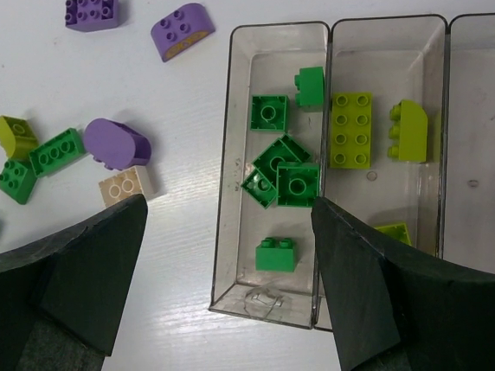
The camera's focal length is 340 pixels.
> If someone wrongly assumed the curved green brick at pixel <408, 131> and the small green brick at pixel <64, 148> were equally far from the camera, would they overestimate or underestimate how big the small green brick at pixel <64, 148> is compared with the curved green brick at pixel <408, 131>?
underestimate
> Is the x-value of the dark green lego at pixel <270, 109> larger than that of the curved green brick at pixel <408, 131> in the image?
no
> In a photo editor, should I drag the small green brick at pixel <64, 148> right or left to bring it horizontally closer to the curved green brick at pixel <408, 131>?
right
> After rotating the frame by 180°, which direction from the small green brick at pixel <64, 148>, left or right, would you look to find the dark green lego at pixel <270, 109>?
left
